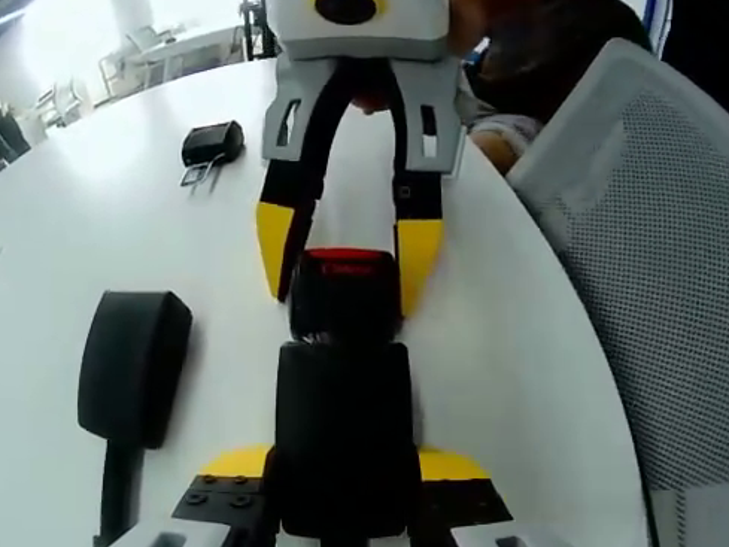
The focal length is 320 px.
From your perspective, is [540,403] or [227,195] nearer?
[540,403]

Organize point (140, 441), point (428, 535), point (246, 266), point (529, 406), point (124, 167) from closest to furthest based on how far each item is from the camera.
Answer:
point (428, 535) < point (140, 441) < point (529, 406) < point (246, 266) < point (124, 167)

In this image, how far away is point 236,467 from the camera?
77 mm

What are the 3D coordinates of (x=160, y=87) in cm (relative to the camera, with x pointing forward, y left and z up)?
(43.1, 37.7, 37.0)

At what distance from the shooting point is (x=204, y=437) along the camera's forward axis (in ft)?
0.366

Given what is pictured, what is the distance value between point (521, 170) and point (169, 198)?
0.973ft

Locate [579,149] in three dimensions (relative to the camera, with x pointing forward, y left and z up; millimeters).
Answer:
(190, -168, 99)

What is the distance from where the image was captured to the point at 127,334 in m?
0.108

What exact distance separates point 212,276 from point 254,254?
28 millimetres

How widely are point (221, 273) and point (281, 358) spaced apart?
0.273 feet

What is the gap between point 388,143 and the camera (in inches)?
10.29

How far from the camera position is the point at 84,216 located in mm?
198

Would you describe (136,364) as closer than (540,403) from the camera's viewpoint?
Yes

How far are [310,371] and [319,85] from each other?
0.133 metres

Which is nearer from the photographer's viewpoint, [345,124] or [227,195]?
[227,195]

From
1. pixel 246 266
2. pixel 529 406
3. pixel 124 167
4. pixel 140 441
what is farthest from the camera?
pixel 124 167

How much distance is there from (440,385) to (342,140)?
0.216m

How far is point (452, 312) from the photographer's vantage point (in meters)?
0.160

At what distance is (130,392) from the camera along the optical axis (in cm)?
9.6

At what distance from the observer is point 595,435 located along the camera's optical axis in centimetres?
11.8

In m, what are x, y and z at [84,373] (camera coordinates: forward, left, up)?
(0.095, 0.127, -0.043)

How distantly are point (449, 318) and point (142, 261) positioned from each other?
192mm

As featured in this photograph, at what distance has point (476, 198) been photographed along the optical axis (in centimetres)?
22.1
